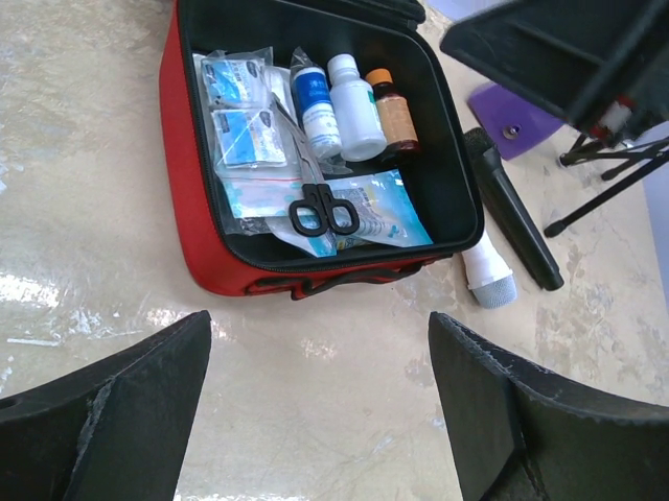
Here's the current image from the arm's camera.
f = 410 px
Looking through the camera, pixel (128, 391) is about 8.8 cm away.
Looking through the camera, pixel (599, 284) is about 62.6 cm away.
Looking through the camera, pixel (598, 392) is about 7.8 cm away.
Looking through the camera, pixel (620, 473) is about 5.2 cm away.
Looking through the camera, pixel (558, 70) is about 17.4 cm away.
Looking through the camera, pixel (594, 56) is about 16.5 cm away.
